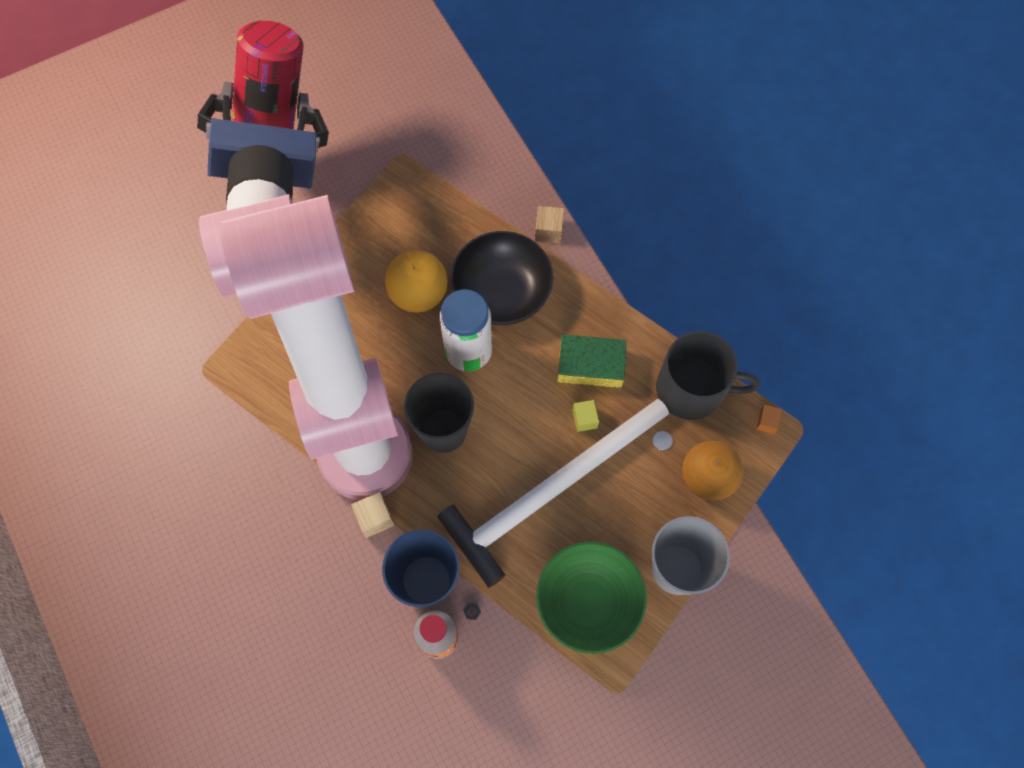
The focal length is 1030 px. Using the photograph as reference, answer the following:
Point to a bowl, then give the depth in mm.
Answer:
(591,597), 1277 mm

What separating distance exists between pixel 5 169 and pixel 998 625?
1.960m

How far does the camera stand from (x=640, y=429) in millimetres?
1331

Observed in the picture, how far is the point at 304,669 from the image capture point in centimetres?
125.2

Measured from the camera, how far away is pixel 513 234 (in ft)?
4.606

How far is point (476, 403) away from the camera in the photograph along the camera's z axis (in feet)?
4.479

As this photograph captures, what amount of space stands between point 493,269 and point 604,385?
0.740 feet

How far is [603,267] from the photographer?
1.436 meters

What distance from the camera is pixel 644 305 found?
2290mm

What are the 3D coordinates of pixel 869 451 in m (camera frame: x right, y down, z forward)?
(0.755, 0.143, 2.180)

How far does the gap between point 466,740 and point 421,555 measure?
0.226 metres

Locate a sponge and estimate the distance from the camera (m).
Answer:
[592, 360], 1.349 m

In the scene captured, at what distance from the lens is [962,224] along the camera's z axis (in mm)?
2362

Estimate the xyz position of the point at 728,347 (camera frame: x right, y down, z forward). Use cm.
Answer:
(27.2, -4.6, 129.9)

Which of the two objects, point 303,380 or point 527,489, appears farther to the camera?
point 527,489

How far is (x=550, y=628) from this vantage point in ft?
4.031

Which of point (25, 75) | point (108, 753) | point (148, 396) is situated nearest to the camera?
point (108, 753)

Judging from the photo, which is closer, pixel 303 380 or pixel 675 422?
pixel 303 380

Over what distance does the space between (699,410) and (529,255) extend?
12.44 inches
